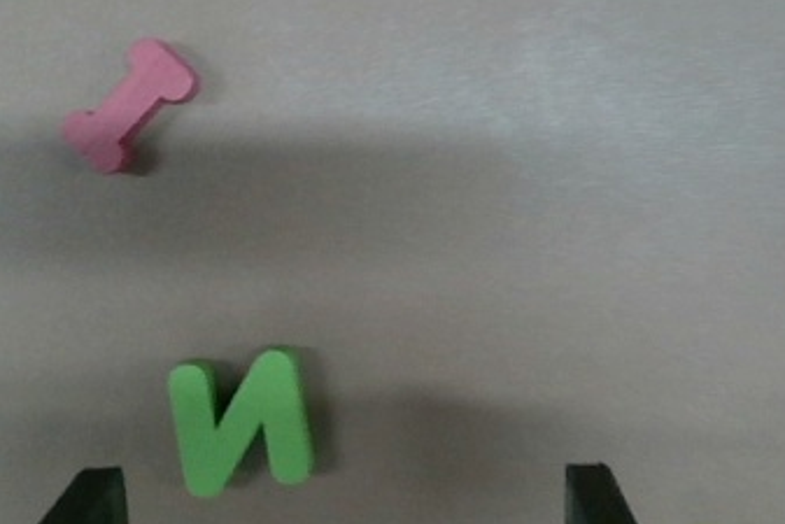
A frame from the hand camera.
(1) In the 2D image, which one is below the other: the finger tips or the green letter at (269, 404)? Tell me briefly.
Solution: The finger tips appear below the green letter at (269, 404) in the 2D image.
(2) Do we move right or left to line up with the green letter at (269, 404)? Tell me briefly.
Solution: Left.
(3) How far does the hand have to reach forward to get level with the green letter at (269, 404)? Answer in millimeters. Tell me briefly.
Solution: Approx. 48 mm.
